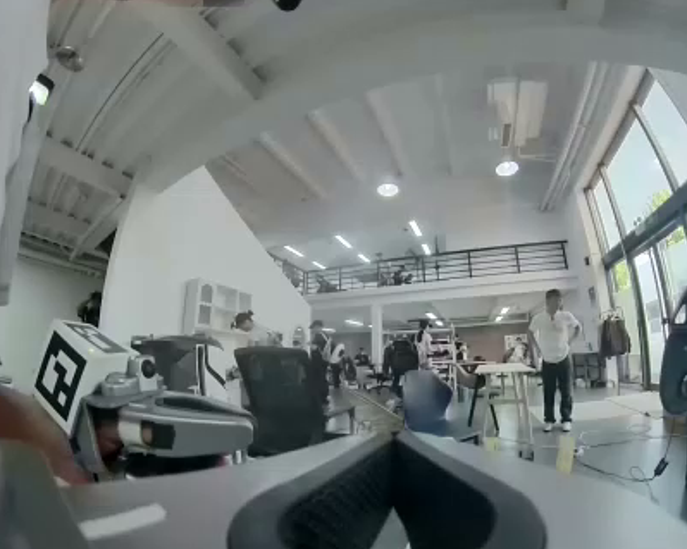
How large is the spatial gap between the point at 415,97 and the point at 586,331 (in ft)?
20.893

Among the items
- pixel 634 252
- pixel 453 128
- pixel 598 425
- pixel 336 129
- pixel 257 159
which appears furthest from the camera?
pixel 257 159

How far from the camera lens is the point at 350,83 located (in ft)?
4.278

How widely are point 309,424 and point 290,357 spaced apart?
35.8 centimetres

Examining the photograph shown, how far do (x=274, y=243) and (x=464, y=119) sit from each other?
676.3 centimetres

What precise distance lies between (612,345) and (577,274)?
239.5cm

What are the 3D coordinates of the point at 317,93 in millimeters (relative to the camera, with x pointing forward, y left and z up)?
(1375, 183, 1039)

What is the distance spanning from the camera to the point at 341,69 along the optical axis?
1254 mm

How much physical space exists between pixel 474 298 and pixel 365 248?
3.617 metres

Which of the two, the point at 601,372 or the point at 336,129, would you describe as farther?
the point at 336,129

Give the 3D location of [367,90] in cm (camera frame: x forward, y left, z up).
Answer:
(133.2, -9.7, 105.3)

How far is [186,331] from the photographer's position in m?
3.193

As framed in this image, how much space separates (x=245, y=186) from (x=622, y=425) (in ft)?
31.766

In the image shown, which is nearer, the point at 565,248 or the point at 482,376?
the point at 482,376

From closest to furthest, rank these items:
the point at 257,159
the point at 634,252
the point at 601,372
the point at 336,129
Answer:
1. the point at 634,252
2. the point at 601,372
3. the point at 336,129
4. the point at 257,159

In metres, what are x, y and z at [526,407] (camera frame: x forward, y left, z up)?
(1.873, -1.716, -1.269)

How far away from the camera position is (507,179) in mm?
6196

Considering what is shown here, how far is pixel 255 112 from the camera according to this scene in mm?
1502

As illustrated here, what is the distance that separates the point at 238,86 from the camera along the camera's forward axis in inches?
54.95

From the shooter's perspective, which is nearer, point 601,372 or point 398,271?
point 601,372

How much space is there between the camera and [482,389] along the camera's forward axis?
247.2cm

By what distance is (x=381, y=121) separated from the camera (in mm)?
5397

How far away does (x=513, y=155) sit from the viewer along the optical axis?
524.9cm
